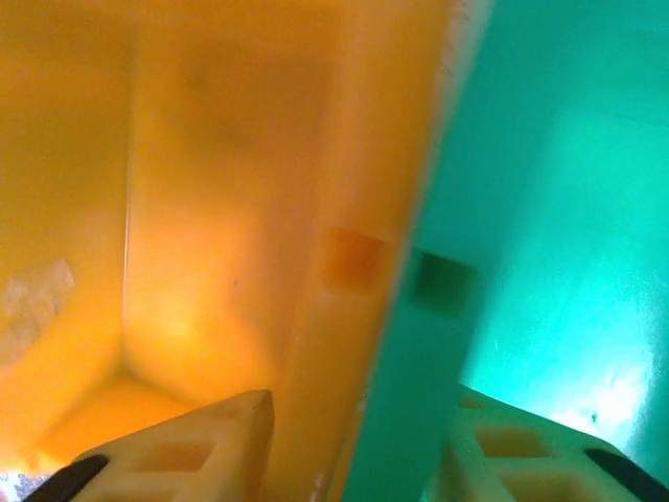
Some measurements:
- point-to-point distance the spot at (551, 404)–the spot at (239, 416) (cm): 9
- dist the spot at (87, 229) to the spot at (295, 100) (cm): 8
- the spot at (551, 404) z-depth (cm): 12
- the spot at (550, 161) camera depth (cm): 10
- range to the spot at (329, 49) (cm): 11
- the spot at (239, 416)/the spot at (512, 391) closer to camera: spot at (239, 416)
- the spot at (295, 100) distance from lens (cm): 12
